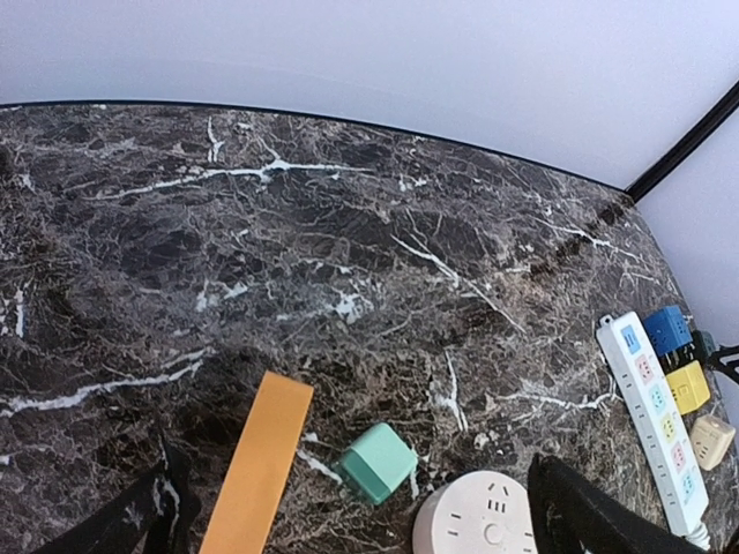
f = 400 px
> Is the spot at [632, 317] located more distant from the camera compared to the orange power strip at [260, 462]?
yes
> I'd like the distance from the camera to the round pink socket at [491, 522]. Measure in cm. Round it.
23 centimetres
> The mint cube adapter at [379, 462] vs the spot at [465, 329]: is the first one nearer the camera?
yes
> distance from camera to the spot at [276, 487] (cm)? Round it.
19 centimetres
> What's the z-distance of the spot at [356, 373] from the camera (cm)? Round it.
30 centimetres
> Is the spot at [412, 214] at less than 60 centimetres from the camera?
yes
